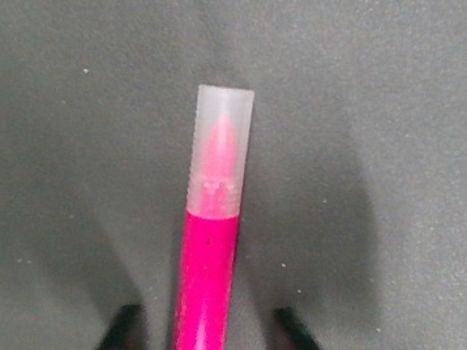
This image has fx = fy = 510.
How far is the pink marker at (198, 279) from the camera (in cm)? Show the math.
Actual size ≈ 1.6 cm
Opposite edges: (178, 277), (231, 283)
Size in the image = √((231 − 178)² + (283 − 277)²) = 53 px
Depth = focal length × actual size ÷ size in the image = 510 × 1.6 ÷ 53 = 15.4 cm
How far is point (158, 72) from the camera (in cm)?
14.5
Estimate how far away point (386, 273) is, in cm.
14.5
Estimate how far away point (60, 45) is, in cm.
14.8
